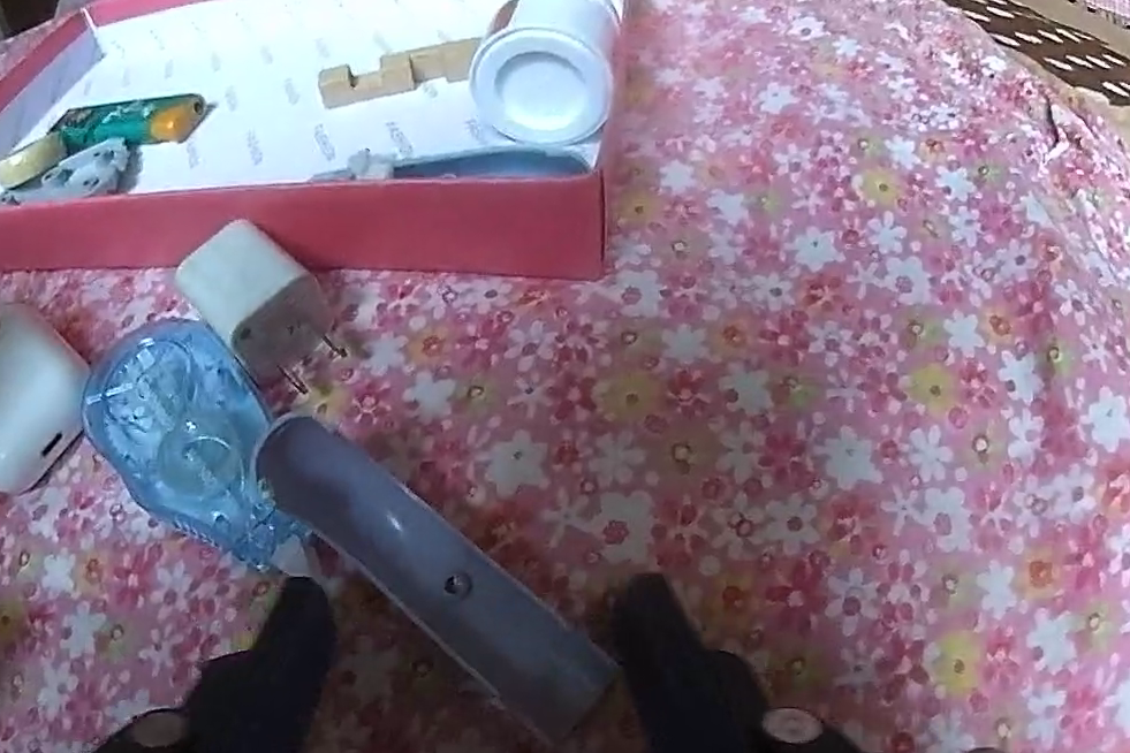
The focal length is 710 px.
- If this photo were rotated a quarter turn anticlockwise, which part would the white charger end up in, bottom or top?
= bottom
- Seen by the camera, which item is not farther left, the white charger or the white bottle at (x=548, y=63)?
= the white bottle
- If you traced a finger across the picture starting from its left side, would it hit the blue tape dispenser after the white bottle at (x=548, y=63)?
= no
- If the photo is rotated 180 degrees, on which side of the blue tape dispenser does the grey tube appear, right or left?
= left
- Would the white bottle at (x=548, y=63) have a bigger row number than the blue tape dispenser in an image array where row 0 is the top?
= no
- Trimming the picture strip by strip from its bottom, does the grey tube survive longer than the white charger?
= no
